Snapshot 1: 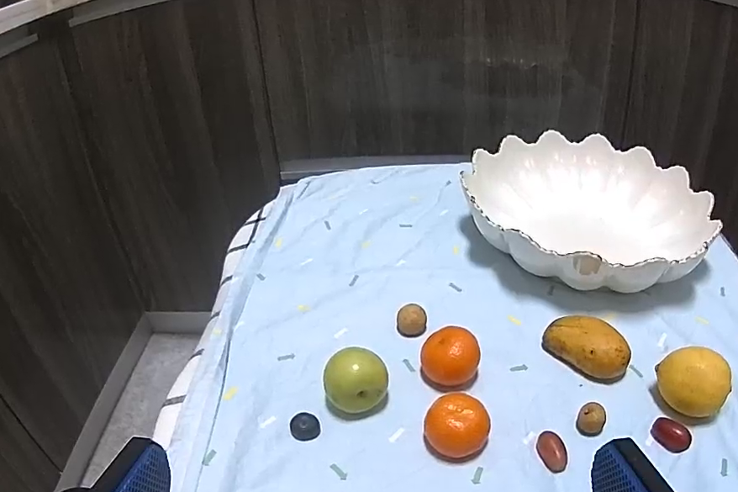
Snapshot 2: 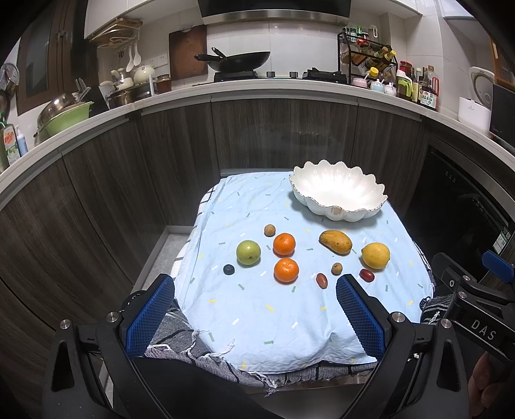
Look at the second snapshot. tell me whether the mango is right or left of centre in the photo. Right.
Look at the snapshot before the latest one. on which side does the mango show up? Right.
